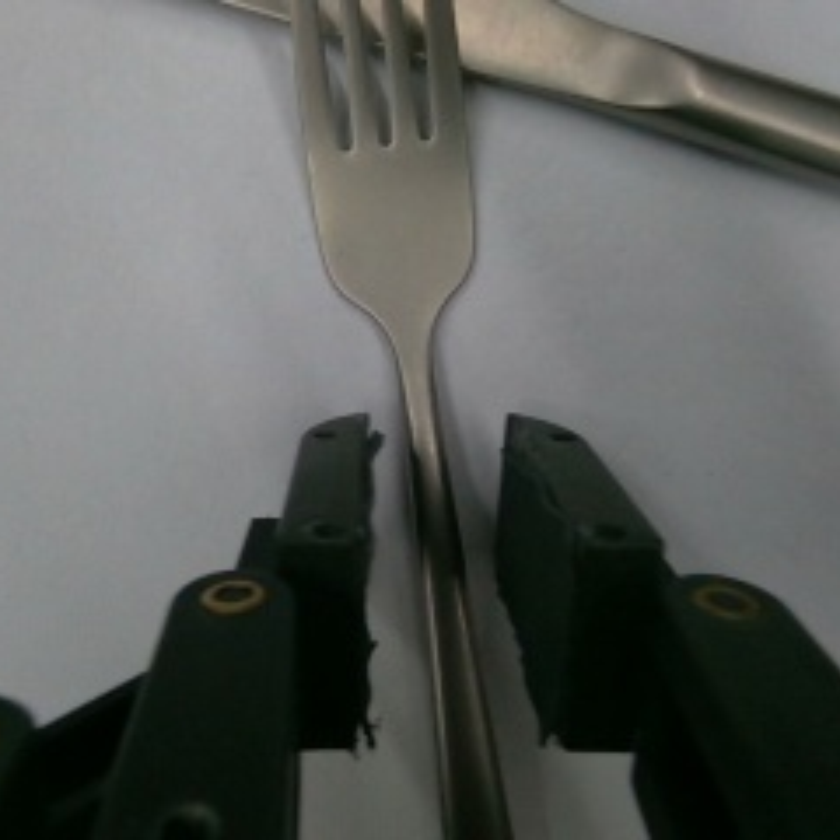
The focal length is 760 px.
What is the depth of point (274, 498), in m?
0.11
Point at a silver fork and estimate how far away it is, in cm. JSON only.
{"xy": [390, 173], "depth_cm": 10.4}
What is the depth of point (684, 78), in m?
0.11
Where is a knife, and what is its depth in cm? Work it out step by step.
Pixel: (537, 47)
Edges: (768, 163), (790, 86)
Size in the image = √((790 − 768)² + (163 − 86)²) = 80 px
Physical size ≈ 1.1 cm
Depth = focal length × physical size / size in the image = 760 × 1.1 / 80 = 10.5 cm
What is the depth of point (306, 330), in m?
0.11
